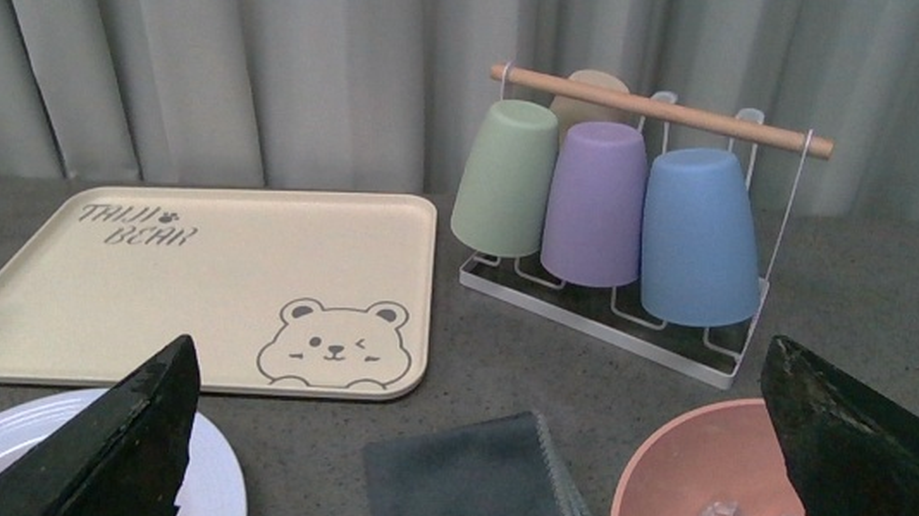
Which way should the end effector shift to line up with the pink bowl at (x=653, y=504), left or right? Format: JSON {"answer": "right"}
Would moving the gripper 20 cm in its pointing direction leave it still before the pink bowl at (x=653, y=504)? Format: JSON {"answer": false}
